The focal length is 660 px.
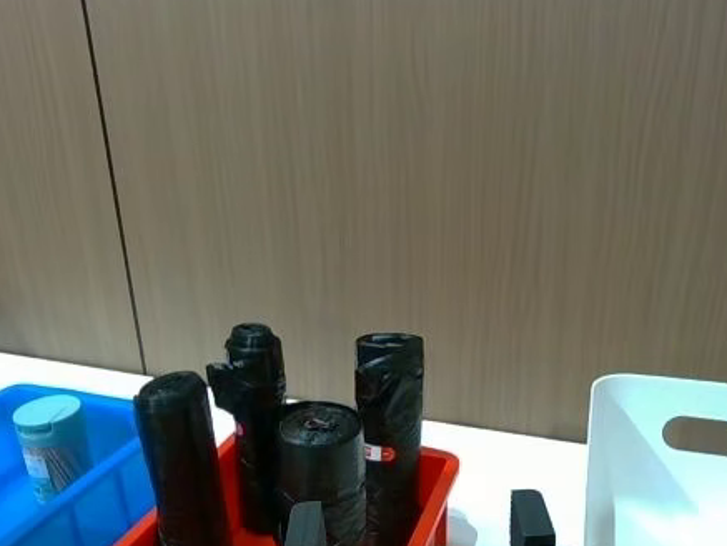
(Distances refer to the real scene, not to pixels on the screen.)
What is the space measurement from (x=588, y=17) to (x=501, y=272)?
215 millimetres

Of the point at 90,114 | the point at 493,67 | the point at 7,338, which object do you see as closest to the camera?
the point at 493,67

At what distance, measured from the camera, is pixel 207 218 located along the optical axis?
0.676 meters

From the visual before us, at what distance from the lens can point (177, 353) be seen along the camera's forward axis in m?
0.738

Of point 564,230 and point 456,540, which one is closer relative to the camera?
point 456,540

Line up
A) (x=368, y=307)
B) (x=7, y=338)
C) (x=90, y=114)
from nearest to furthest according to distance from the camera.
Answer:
1. (x=368, y=307)
2. (x=90, y=114)
3. (x=7, y=338)

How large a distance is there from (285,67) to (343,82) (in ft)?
0.188

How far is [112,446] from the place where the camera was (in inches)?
21.98

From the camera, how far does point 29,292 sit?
0.791m

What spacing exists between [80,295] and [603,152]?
0.581 m

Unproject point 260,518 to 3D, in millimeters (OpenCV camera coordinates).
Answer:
(-76, 181, 477)

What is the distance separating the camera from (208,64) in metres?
0.630

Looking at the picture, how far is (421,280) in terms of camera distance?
0.610 m

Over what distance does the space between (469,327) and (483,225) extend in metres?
0.097

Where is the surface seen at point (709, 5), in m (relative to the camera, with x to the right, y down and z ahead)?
(0.250, -0.193, 0.468)

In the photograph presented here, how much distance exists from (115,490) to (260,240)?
277 millimetres

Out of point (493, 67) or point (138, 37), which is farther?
point (138, 37)

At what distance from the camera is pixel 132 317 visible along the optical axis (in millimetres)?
746

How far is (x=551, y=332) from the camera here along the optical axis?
57.8cm

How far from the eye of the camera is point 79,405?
20.50 inches

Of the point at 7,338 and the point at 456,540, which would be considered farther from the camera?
the point at 7,338

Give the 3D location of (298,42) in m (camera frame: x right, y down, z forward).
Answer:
(-0.056, -0.202, 0.593)

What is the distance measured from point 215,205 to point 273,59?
15.5 centimetres
